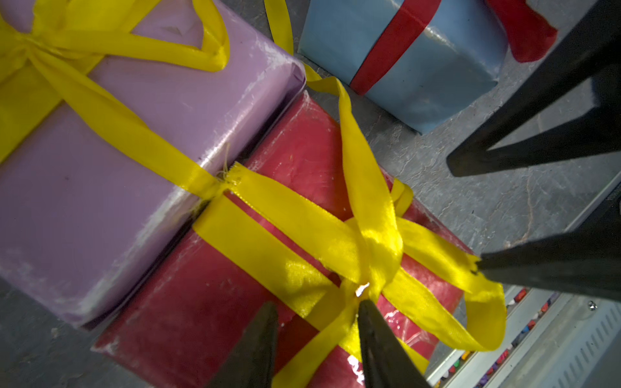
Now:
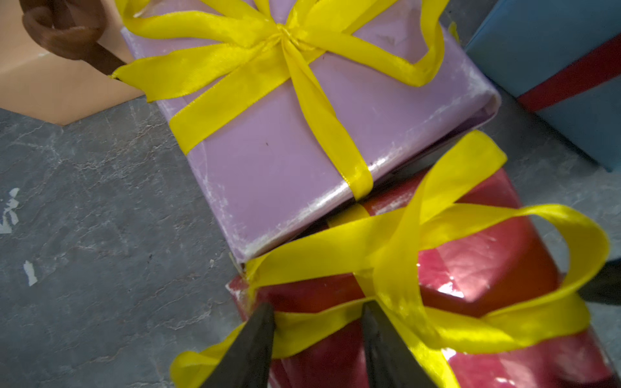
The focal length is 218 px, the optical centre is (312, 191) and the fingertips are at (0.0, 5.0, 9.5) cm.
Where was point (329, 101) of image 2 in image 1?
[129, 109]
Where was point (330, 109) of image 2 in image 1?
[134, 118]
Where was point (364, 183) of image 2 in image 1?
[204, 181]
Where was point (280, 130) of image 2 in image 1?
[73, 158]
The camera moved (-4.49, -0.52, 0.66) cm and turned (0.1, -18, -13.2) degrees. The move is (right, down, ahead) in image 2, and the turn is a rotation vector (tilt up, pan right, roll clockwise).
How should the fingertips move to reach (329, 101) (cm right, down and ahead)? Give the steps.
Same point in image 1: (129, 109)
Lens distortion: small
Corrected for the turn = (129, 109) rotated by (-0.1, 18, 13.2) degrees = (242, 97)
Disparity in x = 242 - 329 = -87 px
Pixels from centre = 242 - 312 = -70 px
Depth = (focal length * move right - pixels from centre * move ahead) / disparity = (218 * (-4.49) - (-70) * 0.66) / (-87) = (-978.82 - (-46.2)) / (-87) = -932.62 / (-87) = 10.7 cm
Right of the camera: about 0.8 cm
Down from the camera: about -4.1 cm
Offset = (right, down, depth) - fingertips = (0.8, -4.1, 10.7) - (0.0, 5.0, 9.5) = (0.8, -9.1, 1.2) cm
Would the fingertips close on that exact spot? no
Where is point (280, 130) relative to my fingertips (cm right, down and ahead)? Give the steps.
Same point in image 1: (73, 158)
Lens distortion: small
Corrected for the turn = (73, 158) rotated by (-0.1, 18, 13.2) degrees = (197, 130)
Disparity in x = 197 - 280 = -83 px
Pixels from centre = 197 - 312 = -115 px
Depth = (focal length * move right - pixels from centre * move ahead) / disparity = (218 * (-4.49) - (-115) * 0.66) / (-83) = (-978.82 - (-75.9)) / (-83) = -902.92 / (-83) = 10.9 cm
Right of the camera = (x - centre x) * depth / focal length = (280 - 312) * 10.9 / 218 = -1.6 cm
Down from the camera = (y - centre y) * depth / focal length = (130 - 191) * 10.9 / 218 = -3.0 cm
Offset = (right, down, depth) - fingertips = (-1.6, -3.0, 10.9) - (0.0, 5.0, 9.5) = (-1.6, -8.0, 1.4) cm
Would the fingertips close on that exact spot? no
